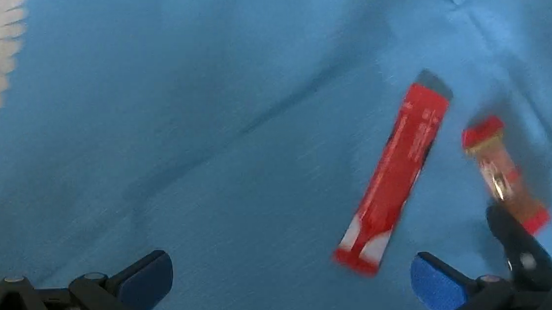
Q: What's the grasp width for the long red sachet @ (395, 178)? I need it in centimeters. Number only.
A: 2.2
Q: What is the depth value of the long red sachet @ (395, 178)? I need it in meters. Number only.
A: 0.186
